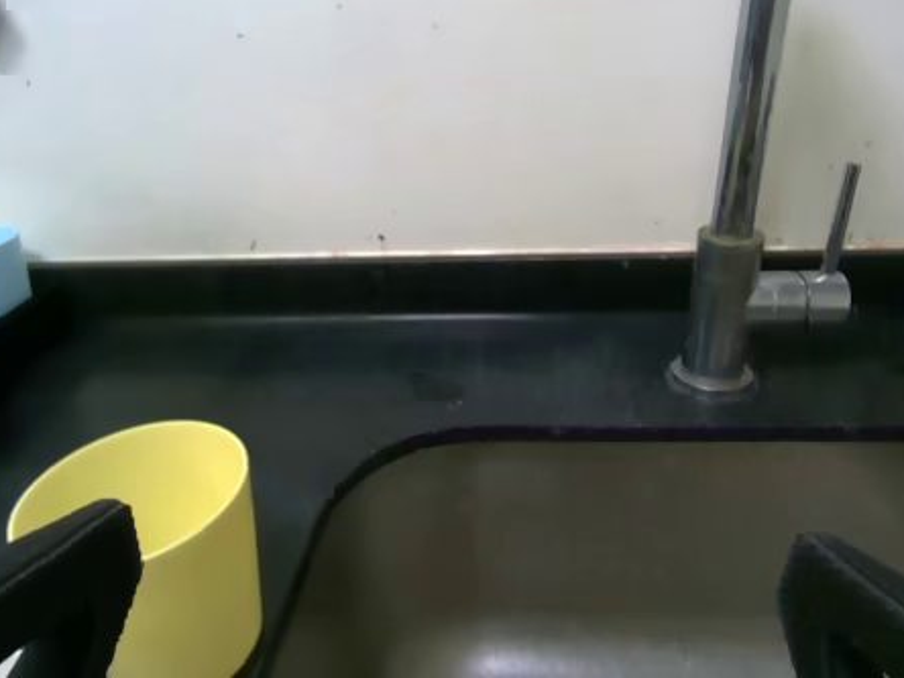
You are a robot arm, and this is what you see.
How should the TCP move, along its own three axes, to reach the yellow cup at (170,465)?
12.2 cm to the left, 10.6 cm down and 14.0 cm forward.

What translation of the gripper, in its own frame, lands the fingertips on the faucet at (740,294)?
16.1 cm to the right, 9.8 cm down and 28.7 cm forward.

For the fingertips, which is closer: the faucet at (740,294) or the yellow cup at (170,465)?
The yellow cup.

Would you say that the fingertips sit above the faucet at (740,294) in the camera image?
No.

